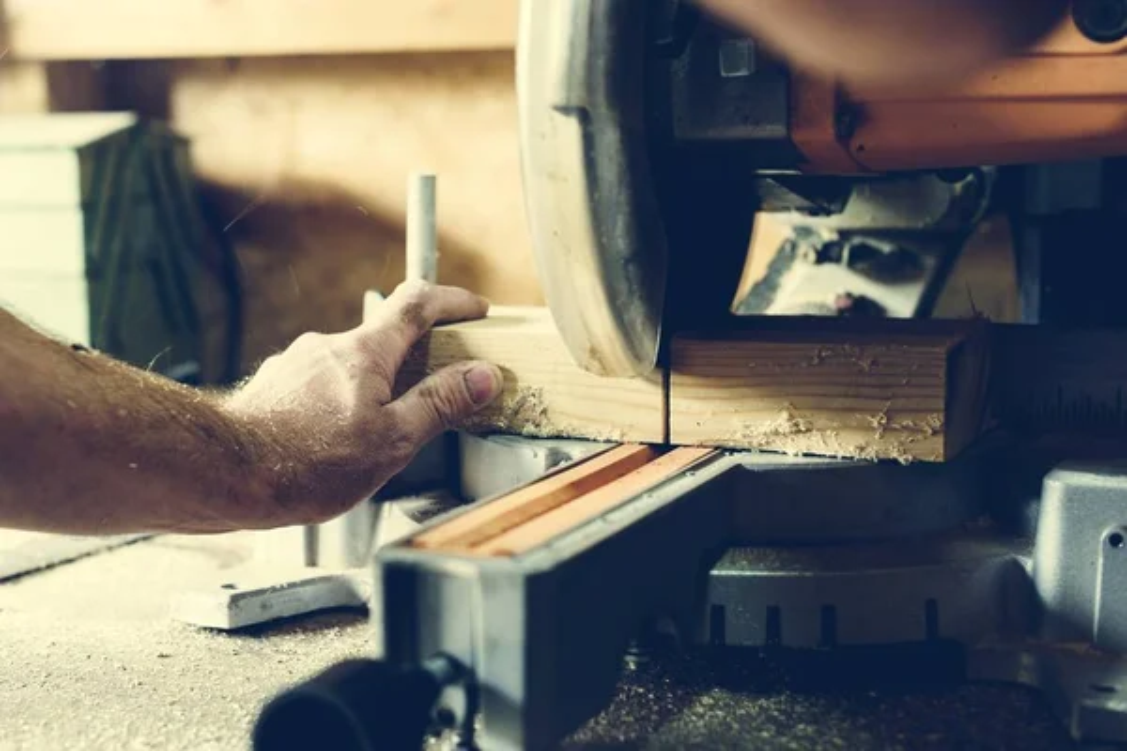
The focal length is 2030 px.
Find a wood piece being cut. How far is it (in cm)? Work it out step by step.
Pixel: (831, 387)
Opposite edges: (673, 387), (985, 387)
Apparent size = 985 - 673 = 312 px
Actual size ~ 12.4 cm
Depth = focal length * actual size / apparent size = 2030 * 12.4 / 312 = 80.7 cm
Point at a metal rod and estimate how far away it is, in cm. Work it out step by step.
Pixel: (421, 228)
Opposite edges: (421, 173), (423, 280)
Apparent size = sqrt((423 - 421)**2 + (280 - 173)**2) = 107 px
Actual size ~ 5.3 cm
Depth = focal length * actual size / apparent size = 2030 * 5.3 / 107 = 100.6 cm
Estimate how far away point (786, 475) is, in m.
0.79
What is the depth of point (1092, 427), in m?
0.88
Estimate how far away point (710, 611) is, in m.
0.77
